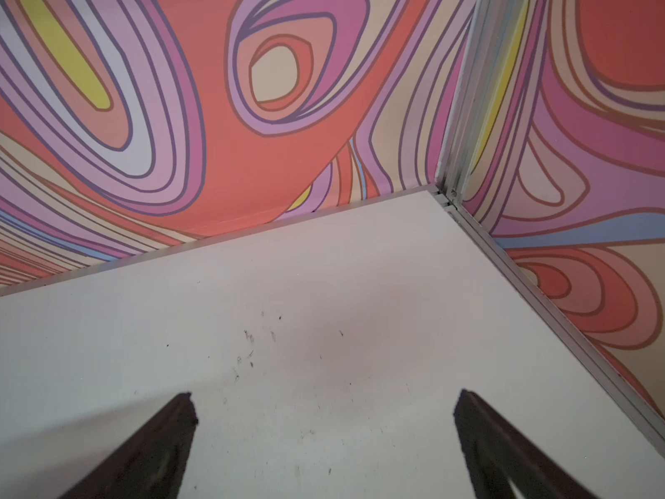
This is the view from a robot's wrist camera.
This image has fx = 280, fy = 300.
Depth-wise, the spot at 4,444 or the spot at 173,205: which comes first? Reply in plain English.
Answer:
Looks like the spot at 4,444.
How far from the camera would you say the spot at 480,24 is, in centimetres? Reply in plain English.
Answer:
Somewhere near 34.4 cm.
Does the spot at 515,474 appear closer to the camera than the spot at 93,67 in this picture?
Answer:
Yes.
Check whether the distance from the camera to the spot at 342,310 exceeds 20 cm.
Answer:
Yes.
